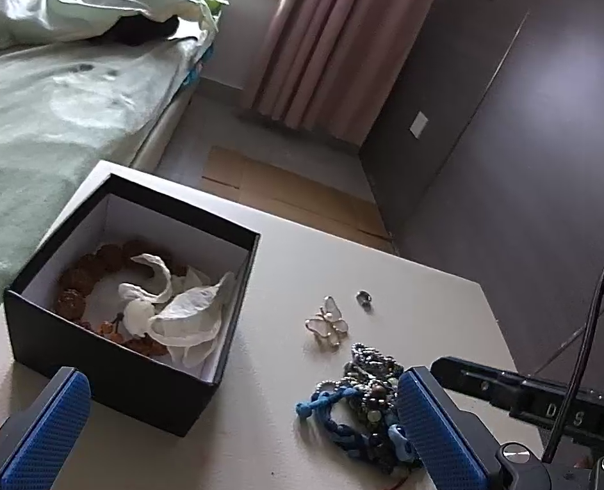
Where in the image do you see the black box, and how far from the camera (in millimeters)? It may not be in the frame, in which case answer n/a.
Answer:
column 136, row 300, 187 mm
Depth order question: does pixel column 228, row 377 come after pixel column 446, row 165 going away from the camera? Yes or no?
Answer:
no
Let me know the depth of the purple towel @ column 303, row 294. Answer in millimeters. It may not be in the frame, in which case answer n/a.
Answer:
n/a
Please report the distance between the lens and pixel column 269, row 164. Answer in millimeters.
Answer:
1445 mm
